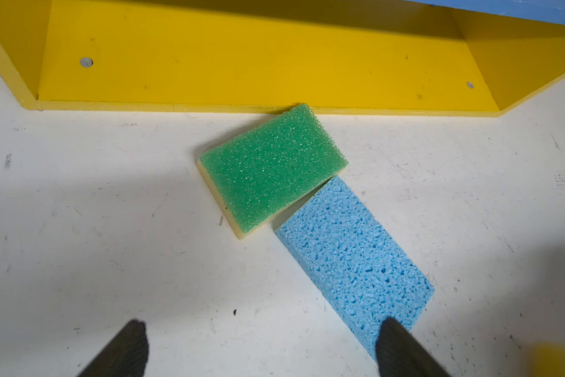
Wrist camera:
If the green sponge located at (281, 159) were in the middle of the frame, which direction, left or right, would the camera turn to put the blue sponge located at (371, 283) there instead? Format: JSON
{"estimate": "right"}

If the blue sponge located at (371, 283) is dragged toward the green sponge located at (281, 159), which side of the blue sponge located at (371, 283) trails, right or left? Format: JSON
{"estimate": "right"}

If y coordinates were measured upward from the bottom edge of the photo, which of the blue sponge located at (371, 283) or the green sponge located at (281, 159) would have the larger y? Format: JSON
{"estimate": "the green sponge"}

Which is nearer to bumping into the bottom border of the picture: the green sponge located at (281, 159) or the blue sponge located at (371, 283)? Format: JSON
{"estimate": "the blue sponge"}

